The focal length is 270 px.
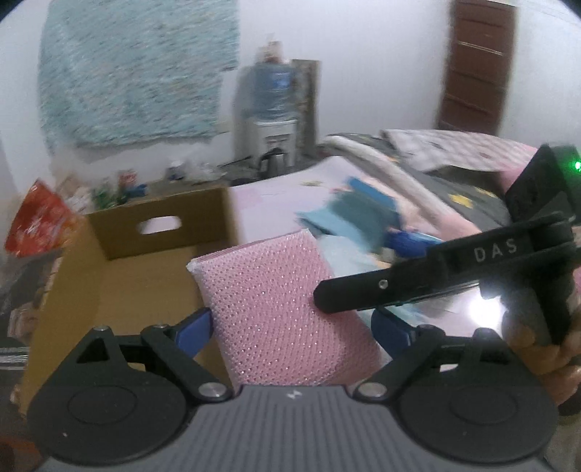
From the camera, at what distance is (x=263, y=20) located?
130.3cm

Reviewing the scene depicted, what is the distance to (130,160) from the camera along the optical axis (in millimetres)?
1481

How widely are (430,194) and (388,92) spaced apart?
1981 millimetres

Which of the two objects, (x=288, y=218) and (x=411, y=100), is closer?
(x=288, y=218)

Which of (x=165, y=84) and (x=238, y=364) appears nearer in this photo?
(x=238, y=364)

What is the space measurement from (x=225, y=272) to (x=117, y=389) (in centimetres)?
9.5

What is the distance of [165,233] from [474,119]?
2872mm

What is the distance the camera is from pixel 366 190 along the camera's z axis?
1.573ft

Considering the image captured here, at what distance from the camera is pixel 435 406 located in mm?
49

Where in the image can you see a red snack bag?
(36, 222)

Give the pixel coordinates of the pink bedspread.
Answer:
[269, 200]

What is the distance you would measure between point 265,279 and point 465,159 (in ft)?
2.923

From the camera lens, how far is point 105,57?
997 millimetres

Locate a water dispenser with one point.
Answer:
(272, 109)

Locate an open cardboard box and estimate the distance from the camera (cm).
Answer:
(163, 236), 46.6 cm

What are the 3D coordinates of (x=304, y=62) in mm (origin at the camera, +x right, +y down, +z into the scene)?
(71, -1225, 1500)

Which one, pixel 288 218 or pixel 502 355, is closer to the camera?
pixel 502 355

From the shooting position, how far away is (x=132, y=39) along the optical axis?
1.022 meters

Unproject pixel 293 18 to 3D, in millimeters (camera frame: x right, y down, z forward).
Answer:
(4, -1555, 1364)

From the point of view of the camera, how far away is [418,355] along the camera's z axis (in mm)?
75

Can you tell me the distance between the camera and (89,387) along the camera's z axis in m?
0.049

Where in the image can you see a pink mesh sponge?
[276,309]
